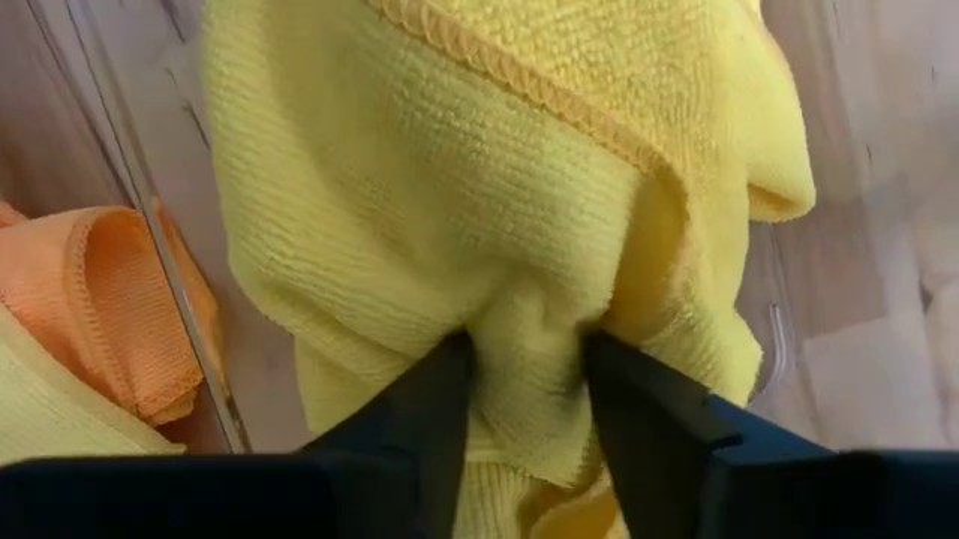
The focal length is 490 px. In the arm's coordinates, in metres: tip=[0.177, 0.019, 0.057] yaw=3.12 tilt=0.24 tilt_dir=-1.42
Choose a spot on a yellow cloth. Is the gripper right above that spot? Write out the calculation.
Yellow cloth: at (501, 162)
Where the gripper would land: (534, 352)
Error right in the image: about -0.008 m
Error up in the image: about 0.040 m
Image right, in the arm's axes = (cos(yaw), sin(yaw)) = (cos(3.12), sin(3.12)) = (-1.000, 0.022)
Image up, in the arm's axes = (-sin(yaw), cos(yaw)) = (-0.022, -1.000)
Move = error right * image right + error up * image up = -0.008 * (-1.000, 0.022) + 0.040 * (-0.022, -1.000) = (0.007, -0.040) m
Target = tip + move = (0.177, 0.019) + (0.007, -0.040) = (0.184, -0.021) m
Length of the move = sqrt(0.007^2 + (-0.040)^2) = 0.041 m
Lined up (within 0.02 m)? 0.041 >= 0.02, so no
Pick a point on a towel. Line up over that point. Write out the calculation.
Towel: at (84, 291)
Where the gripper would land: (534, 352)
Error right in the image: about -0.142 m
Error up in the image: about 0.005 m
Image right, in the arm's axes = (cos(yaw), sin(yaw)) = (cos(3.12), sin(3.12)) = (-1.000, 0.022)
Image up, in the arm's axes = (-sin(yaw), cos(yaw)) = (-0.022, -1.000)
Move = error right * image right + error up * image up = -0.142 * (-1.000, 0.022) + 0.005 * (-0.022, -1.000) = (0.142, -0.008) m
Target = tip + move = (0.177, 0.019) + (0.142, -0.008) = (0.319, 0.011) m
Length of the move = sqrt(0.142^2 + (-0.008)^2) = 0.142 m
Lined up before moving (within 0.02 m)? 0.142 >= 0.02, so no
